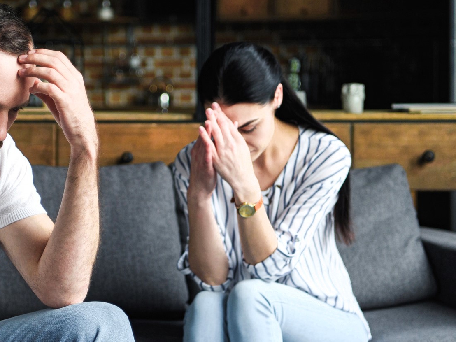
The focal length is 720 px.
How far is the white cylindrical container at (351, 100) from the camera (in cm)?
265.2
